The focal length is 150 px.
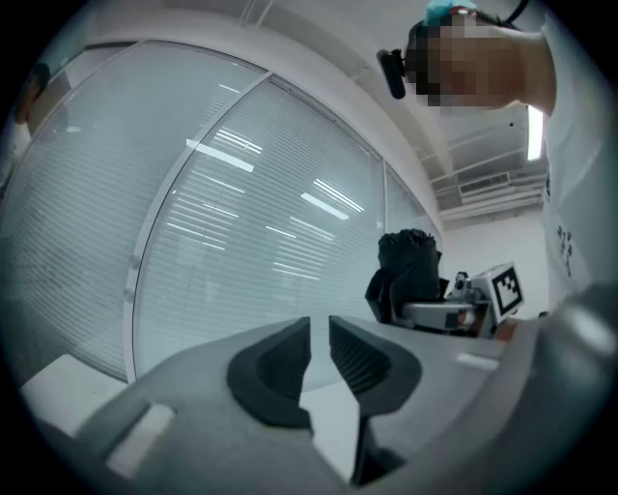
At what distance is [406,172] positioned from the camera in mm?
1488

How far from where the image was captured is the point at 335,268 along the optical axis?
71.8 centimetres

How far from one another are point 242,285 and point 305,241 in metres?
0.314

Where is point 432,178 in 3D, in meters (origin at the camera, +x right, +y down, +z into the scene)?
(2.545, -1.451, 2.384)

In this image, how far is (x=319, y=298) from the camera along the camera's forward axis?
2.118ft

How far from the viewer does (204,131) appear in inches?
15.96

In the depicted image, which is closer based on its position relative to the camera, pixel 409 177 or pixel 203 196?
pixel 203 196

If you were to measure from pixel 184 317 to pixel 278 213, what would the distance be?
0.505m

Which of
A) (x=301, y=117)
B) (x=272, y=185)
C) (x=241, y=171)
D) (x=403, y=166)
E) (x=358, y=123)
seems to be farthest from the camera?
(x=403, y=166)

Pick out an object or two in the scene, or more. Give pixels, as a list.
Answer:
- umbrella (407, 271)

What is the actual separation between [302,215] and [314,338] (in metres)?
0.571

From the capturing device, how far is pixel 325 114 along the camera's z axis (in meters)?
0.852

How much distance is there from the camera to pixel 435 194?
2.465 m

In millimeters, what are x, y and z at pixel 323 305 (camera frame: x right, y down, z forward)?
(55, 271, 652)

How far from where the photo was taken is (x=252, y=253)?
50.5 centimetres

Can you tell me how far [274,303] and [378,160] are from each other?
139.4cm

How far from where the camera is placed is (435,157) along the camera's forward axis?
191.7 centimetres

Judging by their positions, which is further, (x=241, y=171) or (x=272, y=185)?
(x=272, y=185)
